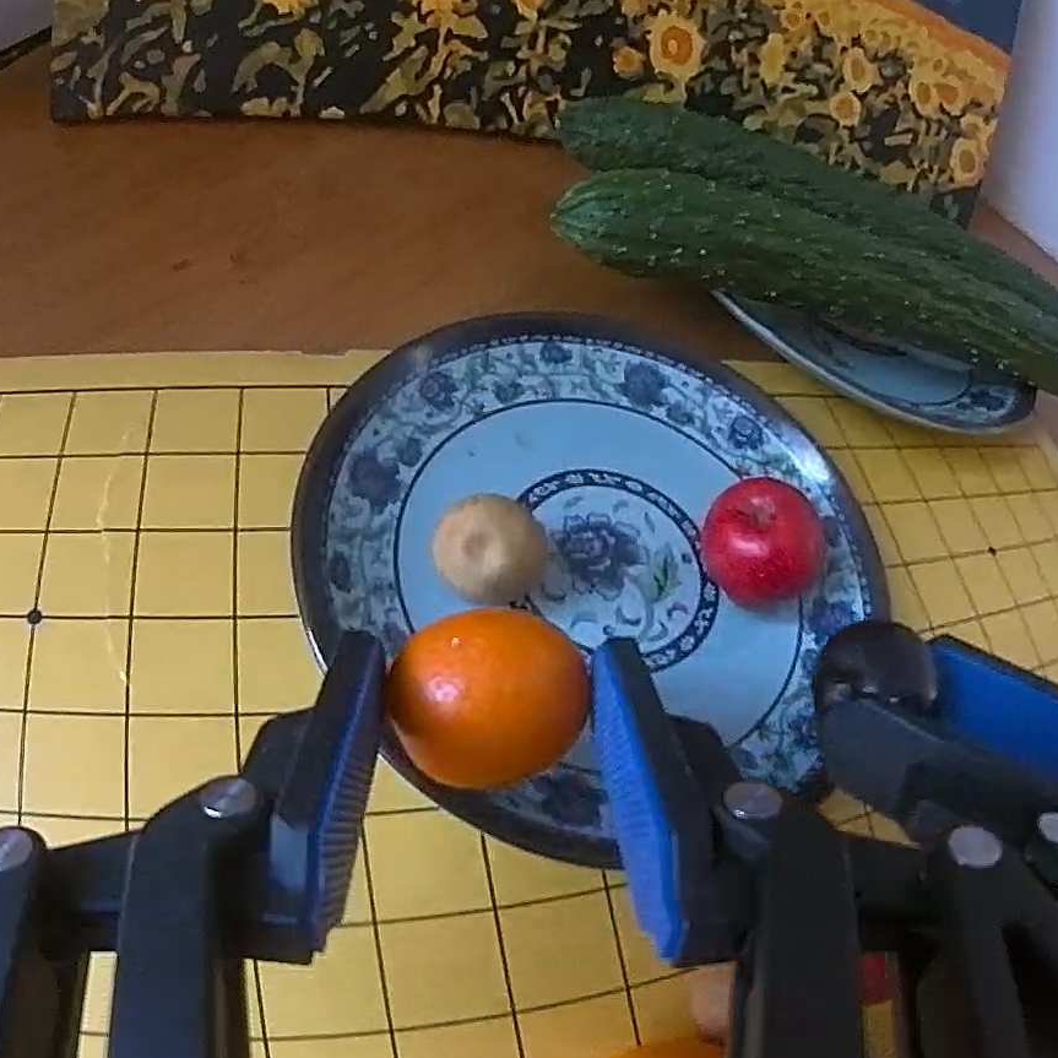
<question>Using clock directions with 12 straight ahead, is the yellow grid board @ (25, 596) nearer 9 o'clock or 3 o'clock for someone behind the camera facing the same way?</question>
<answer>9 o'clock</answer>
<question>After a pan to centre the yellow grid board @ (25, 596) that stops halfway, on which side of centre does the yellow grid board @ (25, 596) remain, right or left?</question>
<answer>left</answer>
